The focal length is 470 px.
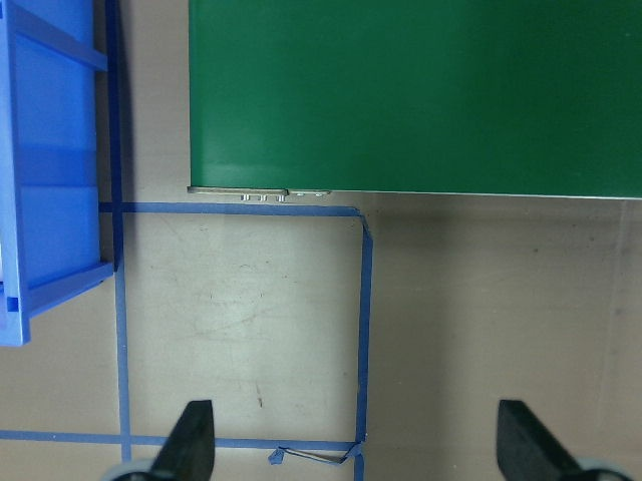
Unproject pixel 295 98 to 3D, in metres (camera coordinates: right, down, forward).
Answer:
(-0.022, -0.112, 0.362)

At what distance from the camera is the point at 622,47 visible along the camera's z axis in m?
0.355

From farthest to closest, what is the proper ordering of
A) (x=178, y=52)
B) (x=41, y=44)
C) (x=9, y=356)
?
(x=9, y=356) > (x=178, y=52) > (x=41, y=44)

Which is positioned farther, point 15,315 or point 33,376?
point 33,376

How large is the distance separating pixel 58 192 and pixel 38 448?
0.287 metres

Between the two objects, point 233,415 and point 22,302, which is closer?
point 22,302

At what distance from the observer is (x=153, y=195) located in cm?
44.2

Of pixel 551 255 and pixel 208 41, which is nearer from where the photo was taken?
pixel 208 41

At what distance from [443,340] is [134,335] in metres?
0.305

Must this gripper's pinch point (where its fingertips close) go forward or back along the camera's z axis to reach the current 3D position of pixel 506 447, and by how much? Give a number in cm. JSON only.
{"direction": "back", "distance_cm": 2.1}

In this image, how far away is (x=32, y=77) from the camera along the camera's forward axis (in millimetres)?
332

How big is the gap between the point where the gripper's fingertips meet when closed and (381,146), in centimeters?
24.6

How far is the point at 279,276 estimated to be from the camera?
17.75 inches

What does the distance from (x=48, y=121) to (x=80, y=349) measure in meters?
0.229

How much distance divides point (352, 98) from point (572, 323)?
12.01 inches

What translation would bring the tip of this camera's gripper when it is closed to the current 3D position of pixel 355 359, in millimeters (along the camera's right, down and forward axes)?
(19, 58, 301)

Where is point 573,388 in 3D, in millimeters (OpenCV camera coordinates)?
(248, 145, 462)

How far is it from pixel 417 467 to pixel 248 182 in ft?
1.102

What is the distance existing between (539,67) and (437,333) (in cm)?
25.1

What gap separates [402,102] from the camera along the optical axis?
1.184 feet

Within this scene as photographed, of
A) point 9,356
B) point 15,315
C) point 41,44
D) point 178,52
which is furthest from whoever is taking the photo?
point 9,356

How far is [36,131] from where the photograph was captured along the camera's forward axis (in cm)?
34.1

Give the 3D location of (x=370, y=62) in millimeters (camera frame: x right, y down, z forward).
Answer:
(36, -138, 358)

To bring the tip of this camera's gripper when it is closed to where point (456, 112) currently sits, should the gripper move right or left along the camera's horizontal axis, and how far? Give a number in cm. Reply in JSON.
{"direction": "right", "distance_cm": 9.1}

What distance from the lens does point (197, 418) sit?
0.429 feet

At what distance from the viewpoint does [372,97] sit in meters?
0.361

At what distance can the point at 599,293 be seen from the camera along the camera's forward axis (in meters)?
0.448
